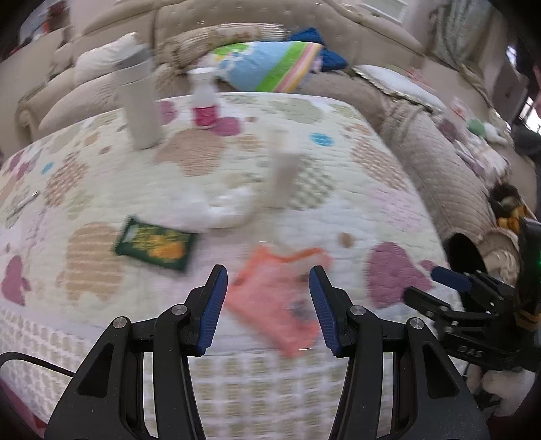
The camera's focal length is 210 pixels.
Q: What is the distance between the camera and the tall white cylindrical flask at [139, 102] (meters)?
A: 0.226 meters
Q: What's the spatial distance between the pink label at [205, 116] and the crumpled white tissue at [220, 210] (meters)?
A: 0.204 meters
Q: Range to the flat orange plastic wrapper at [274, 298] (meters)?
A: 0.176 meters
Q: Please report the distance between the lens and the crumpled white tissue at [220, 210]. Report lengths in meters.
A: 0.213 meters
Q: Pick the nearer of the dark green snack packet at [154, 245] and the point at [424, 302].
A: the point at [424, 302]
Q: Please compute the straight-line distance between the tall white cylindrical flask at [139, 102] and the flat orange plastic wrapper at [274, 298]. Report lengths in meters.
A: 0.315 meters
